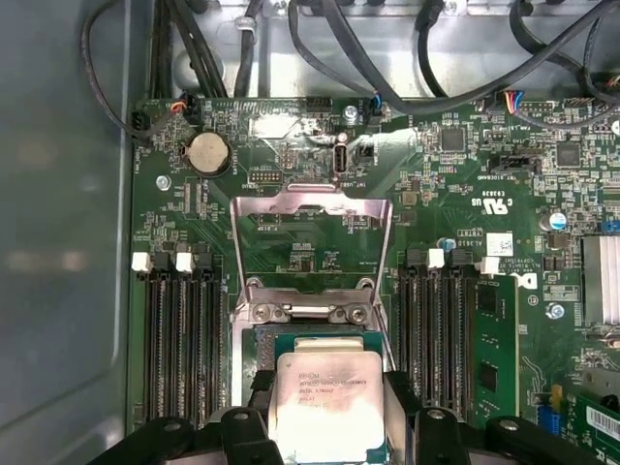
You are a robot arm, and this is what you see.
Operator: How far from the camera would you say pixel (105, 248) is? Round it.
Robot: 18 centimeters
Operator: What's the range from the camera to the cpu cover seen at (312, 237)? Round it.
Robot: 19 centimeters
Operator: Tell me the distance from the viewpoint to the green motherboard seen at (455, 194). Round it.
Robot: 19 centimeters
